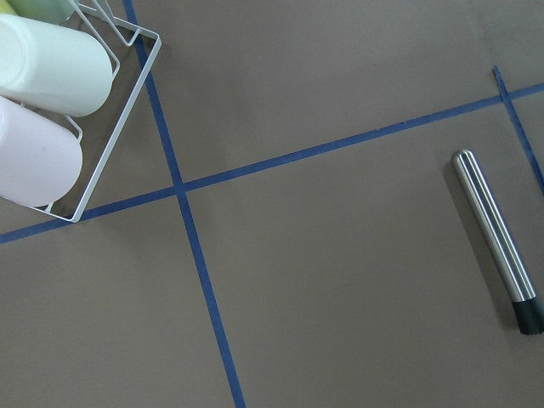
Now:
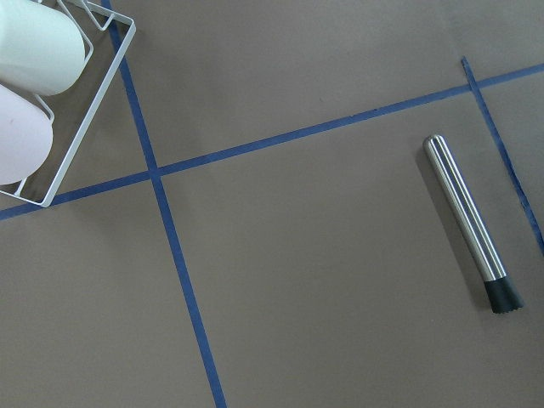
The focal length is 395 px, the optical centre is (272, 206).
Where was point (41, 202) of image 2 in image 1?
[70, 218]
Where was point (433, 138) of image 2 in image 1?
[461, 152]
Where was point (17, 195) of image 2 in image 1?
[48, 212]
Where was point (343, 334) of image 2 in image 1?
[366, 352]
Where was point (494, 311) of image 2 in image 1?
[522, 332]
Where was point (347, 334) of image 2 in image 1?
[370, 352]
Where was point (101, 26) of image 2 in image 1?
[127, 42]
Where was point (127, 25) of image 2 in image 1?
[152, 39]
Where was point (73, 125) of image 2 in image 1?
[101, 141]
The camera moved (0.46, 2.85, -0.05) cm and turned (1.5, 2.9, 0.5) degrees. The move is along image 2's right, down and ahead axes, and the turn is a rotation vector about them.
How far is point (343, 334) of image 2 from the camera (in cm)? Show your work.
Match in image 1: (366, 352)
Lens distortion: small
Without the rotation = (366, 352) rotated by (-1.5, -2.9, -0.5) degrees = (347, 361)
Disparity in y = 361 − 334 = 27 px
Pixels from centre = 361 − 206 = 155 px
Depth = (focal length × move down − pixels from centre × move ahead) / disparity = (395 × 2.85 − 155 × (-0.05)) / 27 = (1125.75 − (-7.75)) / 27 = 1133.5 / 27 = 42.0 cm
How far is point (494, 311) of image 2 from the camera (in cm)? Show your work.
Match in image 1: (522, 332)
Lens distortion: small
Without the rotation = (522, 332) rotated by (-1.5, -2.9, -0.5) degrees = (498, 337)
Disparity in y = 337 − 311 = 26 px
Pixels from centre = 337 − 206 = 131 px
Depth = (focal length × move down − pixels from centre × move ahead) / disparity = (395 × 2.85 − 131 × (-0.05)) / 26 = (1125.75 − (-6.55)) / 26 = 1132.3 / 26 = 43.5 cm
